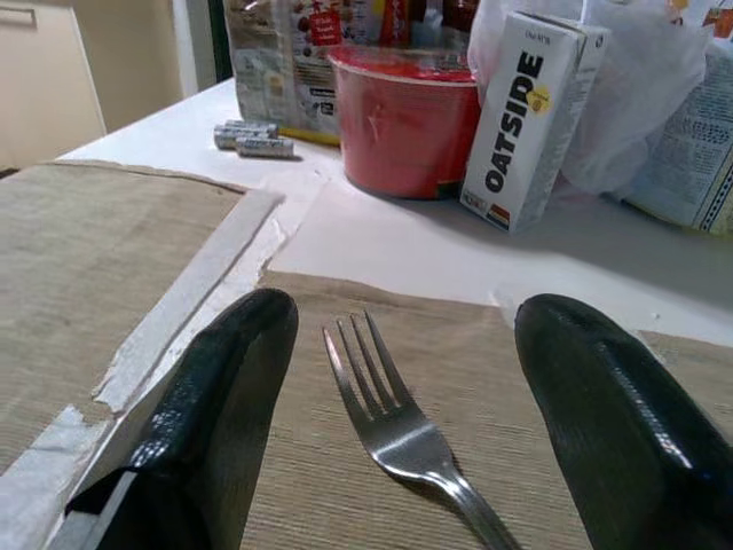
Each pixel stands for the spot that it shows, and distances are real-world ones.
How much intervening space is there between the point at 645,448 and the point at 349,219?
24.5 centimetres

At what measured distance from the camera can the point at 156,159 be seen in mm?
347

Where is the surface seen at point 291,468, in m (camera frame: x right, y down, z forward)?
(-0.026, 0.062, 0.148)

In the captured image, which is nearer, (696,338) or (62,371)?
(62,371)

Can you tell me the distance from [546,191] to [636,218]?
0.08m

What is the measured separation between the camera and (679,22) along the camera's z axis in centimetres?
25.7

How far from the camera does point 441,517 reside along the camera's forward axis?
0.455 ft

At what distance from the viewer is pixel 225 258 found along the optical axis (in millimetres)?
246

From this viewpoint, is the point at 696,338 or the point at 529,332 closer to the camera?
the point at 529,332

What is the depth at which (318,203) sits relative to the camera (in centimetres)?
30.9

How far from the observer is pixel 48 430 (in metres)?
0.15

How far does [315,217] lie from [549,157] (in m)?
0.14

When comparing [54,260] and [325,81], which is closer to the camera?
[54,260]

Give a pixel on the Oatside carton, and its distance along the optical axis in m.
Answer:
[528, 120], 0.253 m

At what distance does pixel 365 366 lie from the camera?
0.616ft

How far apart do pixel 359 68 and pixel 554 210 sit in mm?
161

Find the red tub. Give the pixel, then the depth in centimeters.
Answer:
(403, 125), 28.7 centimeters

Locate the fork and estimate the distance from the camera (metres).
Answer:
[394,429], 0.163 metres

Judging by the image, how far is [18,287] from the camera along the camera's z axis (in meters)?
0.21

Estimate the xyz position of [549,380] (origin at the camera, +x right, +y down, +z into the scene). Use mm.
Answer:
(35, 21, 90)
